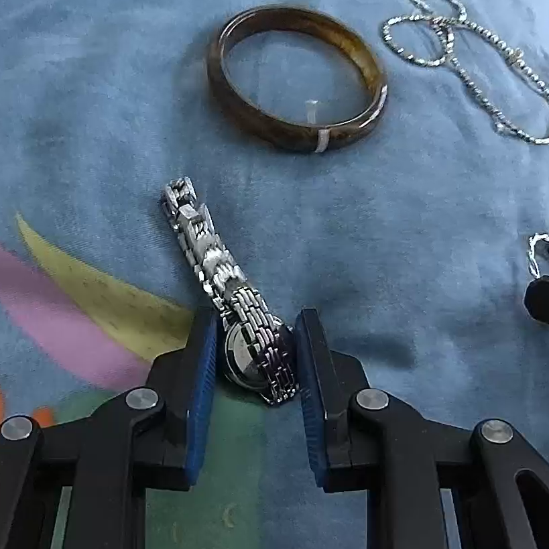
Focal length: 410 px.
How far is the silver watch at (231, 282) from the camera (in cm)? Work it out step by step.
Physical size ≈ 6.5 cm
Opposite edges: (202, 202), (275, 404)
Size in the image = √((275 - 202)² + (404 - 202)²) = 215 px
Distance from the camera = focal length × physical size / size in the image = 410 × 6.5 / 215 = 12.4 cm
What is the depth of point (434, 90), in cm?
17.7
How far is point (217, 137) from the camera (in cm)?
14.4
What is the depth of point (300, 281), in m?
0.127
